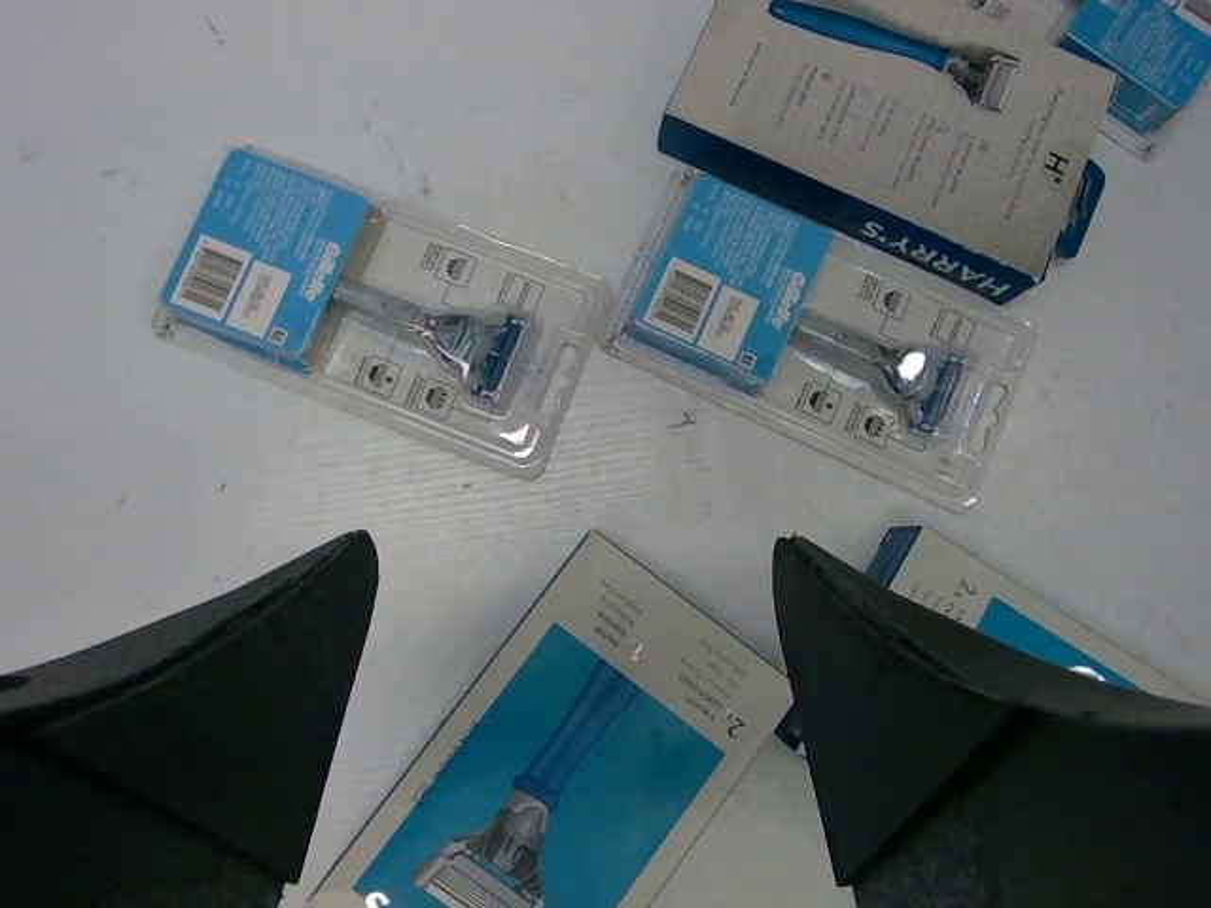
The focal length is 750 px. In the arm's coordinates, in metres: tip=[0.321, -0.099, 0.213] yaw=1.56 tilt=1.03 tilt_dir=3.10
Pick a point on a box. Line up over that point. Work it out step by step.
Box: at (863, 140)
Where the gripper would land: (574, 558)
Gap right in the picture ≈ 0.128 m
Gap up in the picture ≈ 0.190 m
Picture right, in the arm's axes = (cos(yaw), sin(yaw)) = (cos(1.56), sin(1.56)) = (0.011, 1.000)
Picture up, in the arm's axes = (-sin(yaw), cos(yaw)) = (-1.000, 0.011)
Move = gap right × picture right + gap up × picture up = 0.128 × (0.011, 1.000) + 0.190 × (-1.000, 0.011) = (-0.189, 0.130) m
New position = tip + move = (0.321, -0.099) + (-0.189, 0.130) = (0.132, 0.031) m
Distance to move = √((-0.189)² + 0.130²) = 0.229 m
Lined up to begin with (within 0.02 m)? 0.229 ≥ 0.02, so no
